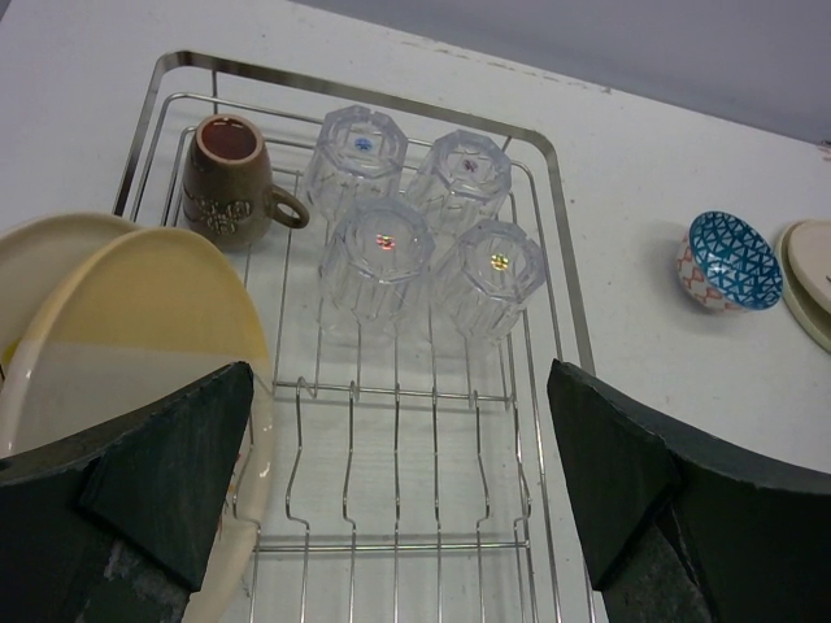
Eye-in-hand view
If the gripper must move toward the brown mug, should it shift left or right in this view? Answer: Left
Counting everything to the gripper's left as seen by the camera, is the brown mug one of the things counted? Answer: Yes
